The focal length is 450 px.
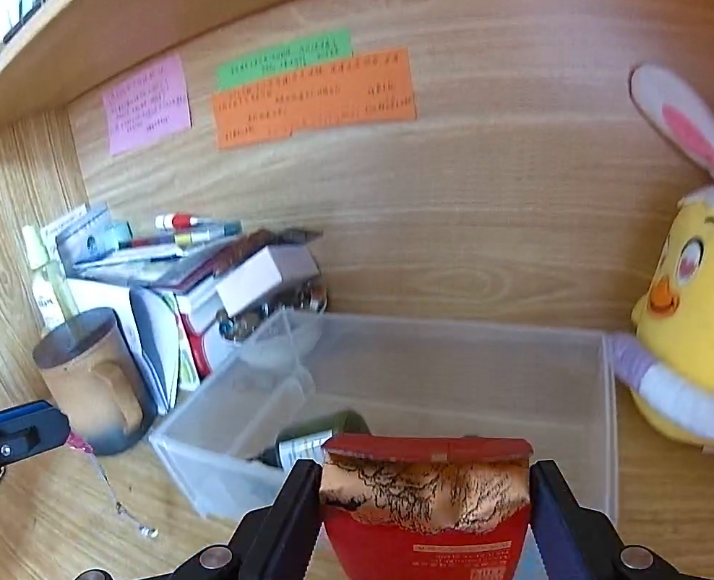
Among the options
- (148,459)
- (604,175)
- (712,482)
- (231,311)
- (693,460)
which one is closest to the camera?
(712,482)

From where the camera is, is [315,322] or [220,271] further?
[220,271]

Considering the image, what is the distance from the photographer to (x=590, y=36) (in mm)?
268

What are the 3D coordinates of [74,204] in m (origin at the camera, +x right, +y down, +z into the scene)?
(-0.396, -0.134, 0.525)

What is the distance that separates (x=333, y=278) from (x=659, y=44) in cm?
37.0

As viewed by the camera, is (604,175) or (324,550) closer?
(324,550)

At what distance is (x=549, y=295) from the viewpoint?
372 millimetres

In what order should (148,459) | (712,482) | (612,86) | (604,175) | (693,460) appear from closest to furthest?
(712,482) < (693,460) < (612,86) < (604,175) < (148,459)

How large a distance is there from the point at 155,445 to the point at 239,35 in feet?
1.194

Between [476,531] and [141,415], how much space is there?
0.325m

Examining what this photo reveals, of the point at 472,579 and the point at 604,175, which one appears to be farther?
the point at 604,175

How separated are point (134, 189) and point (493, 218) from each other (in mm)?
430

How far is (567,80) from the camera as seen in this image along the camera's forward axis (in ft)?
0.960

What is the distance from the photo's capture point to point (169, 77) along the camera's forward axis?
421 millimetres

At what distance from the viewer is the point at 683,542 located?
17.5cm

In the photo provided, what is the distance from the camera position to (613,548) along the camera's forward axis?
0.064 meters

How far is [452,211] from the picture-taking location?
0.379m

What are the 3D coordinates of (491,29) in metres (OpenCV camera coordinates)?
(0.095, -0.210, 0.299)

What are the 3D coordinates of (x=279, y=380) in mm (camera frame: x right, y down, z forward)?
(-66, 73, 364)

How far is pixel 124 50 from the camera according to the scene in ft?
1.231

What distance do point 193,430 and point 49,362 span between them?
167mm

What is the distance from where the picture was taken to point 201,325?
42.0 centimetres

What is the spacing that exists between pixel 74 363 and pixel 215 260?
164 mm
